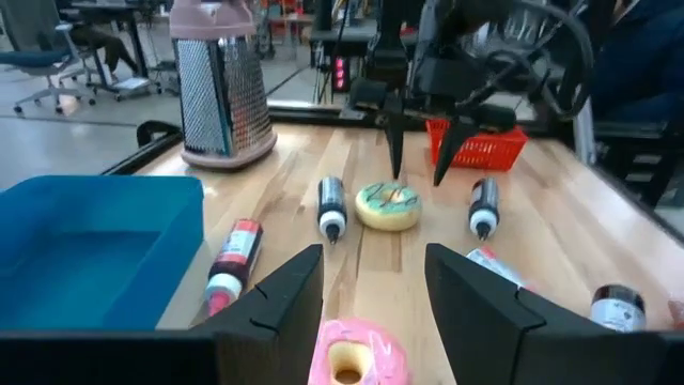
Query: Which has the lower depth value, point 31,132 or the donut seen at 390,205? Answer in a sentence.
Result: Of the two, point 31,132 and the donut seen at 390,205, the one nearest the camera is the donut seen at 390,205.
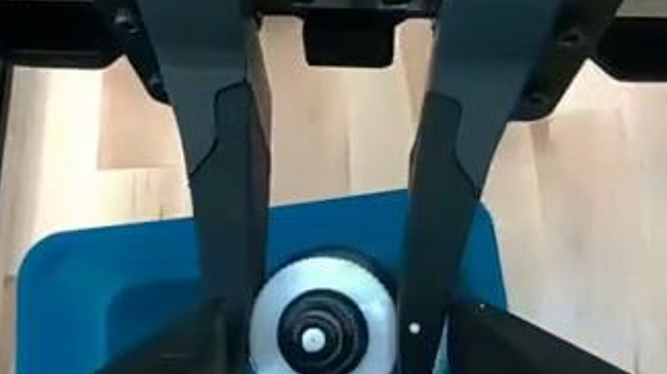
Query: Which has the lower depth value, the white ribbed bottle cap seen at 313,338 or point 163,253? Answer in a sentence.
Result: Of the two, the white ribbed bottle cap seen at 313,338 and point 163,253, the one nearest the camera is the white ribbed bottle cap seen at 313,338.
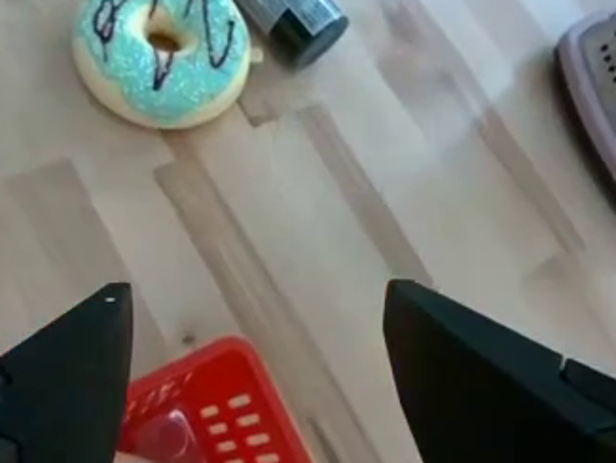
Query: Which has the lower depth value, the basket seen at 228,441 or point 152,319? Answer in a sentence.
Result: Of the two, the basket seen at 228,441 and point 152,319, the one nearest the camera is the basket seen at 228,441.
